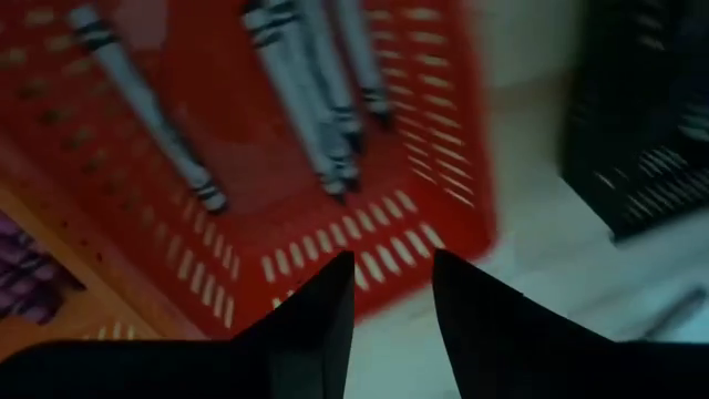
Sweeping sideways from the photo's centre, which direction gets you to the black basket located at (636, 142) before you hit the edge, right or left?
right
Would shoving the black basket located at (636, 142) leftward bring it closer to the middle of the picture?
yes
